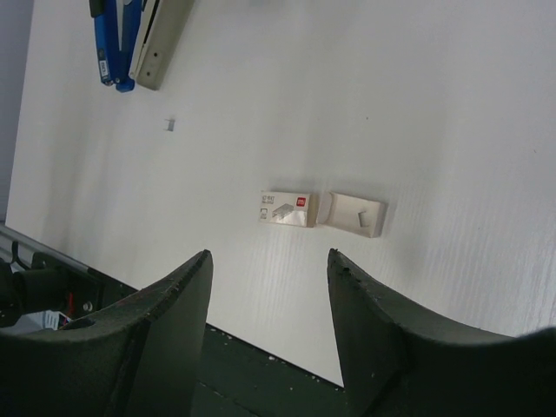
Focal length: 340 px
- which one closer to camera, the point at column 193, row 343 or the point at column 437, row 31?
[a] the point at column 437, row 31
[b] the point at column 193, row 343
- [b]
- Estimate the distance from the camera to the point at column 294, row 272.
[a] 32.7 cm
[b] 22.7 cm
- [a]
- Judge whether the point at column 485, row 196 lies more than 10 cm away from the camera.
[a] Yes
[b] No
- [a]
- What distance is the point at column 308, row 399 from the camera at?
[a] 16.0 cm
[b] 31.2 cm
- [b]
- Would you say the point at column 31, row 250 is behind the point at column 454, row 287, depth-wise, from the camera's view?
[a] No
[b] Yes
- [b]
